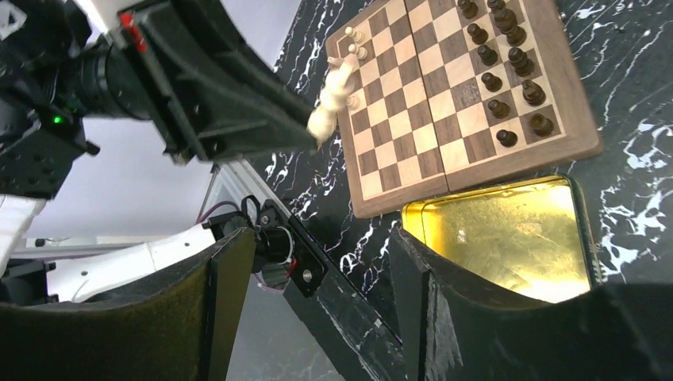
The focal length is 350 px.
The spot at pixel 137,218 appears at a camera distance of 766 millimetres.
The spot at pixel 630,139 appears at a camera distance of 301 millimetres.
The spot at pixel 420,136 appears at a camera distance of 416 millimetres.
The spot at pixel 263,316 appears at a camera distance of 651 millimetres.
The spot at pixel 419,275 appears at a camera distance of 96 millimetres.
